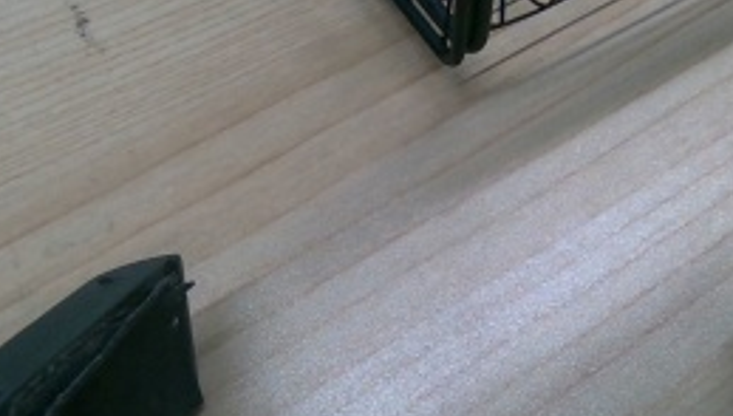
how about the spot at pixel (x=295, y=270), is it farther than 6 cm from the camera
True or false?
True
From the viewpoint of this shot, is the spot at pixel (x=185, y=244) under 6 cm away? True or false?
False
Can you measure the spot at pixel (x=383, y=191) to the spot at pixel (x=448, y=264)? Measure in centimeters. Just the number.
1.8
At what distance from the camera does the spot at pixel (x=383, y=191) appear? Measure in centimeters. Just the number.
11.1
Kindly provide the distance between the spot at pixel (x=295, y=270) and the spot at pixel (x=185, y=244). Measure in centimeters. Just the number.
2.0
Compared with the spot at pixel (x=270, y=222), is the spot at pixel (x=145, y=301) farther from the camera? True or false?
False
